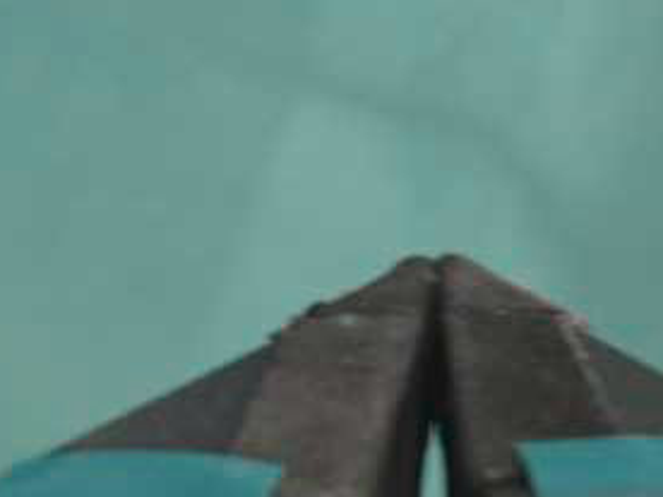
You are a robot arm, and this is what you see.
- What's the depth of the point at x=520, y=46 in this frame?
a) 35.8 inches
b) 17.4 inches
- b
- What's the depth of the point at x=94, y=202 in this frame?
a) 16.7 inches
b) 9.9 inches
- a
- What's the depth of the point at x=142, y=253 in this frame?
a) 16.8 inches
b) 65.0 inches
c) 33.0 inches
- a
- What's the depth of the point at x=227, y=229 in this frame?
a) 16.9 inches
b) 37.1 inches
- a
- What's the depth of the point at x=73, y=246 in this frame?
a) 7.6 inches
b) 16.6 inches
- b
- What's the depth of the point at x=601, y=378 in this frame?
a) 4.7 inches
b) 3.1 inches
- a
